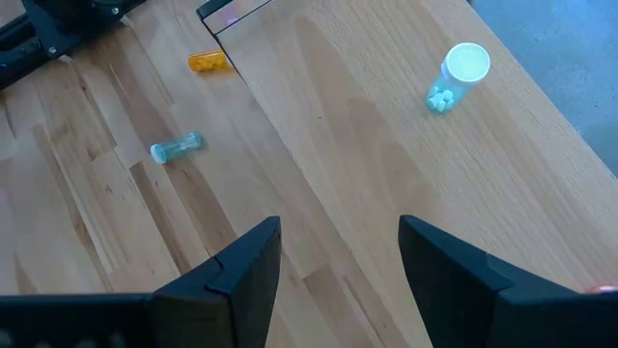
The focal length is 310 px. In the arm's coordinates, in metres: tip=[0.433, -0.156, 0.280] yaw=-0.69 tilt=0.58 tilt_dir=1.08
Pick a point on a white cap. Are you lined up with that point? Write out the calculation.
White cap: at (466, 63)
Where the gripper would land: (351, 234)
Error right in the image ≈ 0.074 m
Error up in the image ≈ 0.103 m
Image right, in the arm's axes = (cos(yaw), sin(yaw)) = (cos(-0.69), sin(-0.69)) = (0.771, -0.637)
Image up, in the arm's axes = (-sin(yaw), cos(yaw)) = (0.637, 0.771)
Move = error right · image right + error up · image up = 0.074 · (0.771, -0.637) + 0.103 · (0.637, 0.771) = (0.123, 0.032) m
Target = tip + move = (0.433, -0.156) + (0.123, 0.032) = (0.556, -0.124) m
Distance to move = √(0.123² + 0.032²) = 0.127 m
Lined up (within 0.02 m)? 0.127 ≥ 0.02, so no
